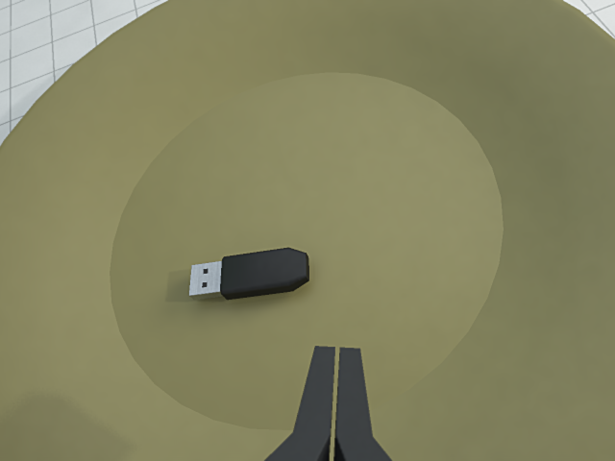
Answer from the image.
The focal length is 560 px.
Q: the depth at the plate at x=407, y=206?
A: Depth: 20.0 centimeters.
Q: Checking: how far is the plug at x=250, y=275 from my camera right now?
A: That's 19.3 centimeters.
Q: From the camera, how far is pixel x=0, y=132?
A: Depth: 28.1 centimeters.
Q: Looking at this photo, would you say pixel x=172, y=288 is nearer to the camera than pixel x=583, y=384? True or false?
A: false
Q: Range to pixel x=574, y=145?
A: That's 18.4 centimeters.
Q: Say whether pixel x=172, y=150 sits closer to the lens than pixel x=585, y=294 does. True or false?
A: false
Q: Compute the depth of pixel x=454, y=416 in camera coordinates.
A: About 15.7 centimeters.
